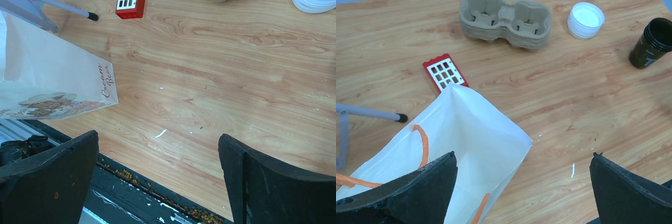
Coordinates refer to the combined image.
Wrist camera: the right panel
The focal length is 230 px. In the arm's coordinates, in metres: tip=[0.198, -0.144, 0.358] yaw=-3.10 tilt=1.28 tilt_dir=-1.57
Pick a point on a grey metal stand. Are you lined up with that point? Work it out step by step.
Grey metal stand: at (342, 110)
Where the gripper would land if lowered vertically: (501, 203)
Gap right in the image ≈ -0.245 m
Gap up in the image ≈ 0.113 m
Image right, in the arm's axes = (cos(yaw), sin(yaw)) = (cos(-3.10), sin(-3.10)) = (-0.999, -0.042)
Image up, in the arm's axes = (-sin(yaw), cos(yaw)) = (0.042, -0.999)
Move = gap right × image right + gap up × image up = -0.245 × (-0.999, -0.042) + 0.113 × (0.042, -0.999) = (0.250, -0.103) m
Target = tip + move = (0.198, -0.144) + (0.250, -0.103) = (0.448, -0.247) m
Length of the move = √(0.250² + (-0.103)²) = 0.270 m
Lined up (within 0.02 m)? 0.270 ≥ 0.02, so no
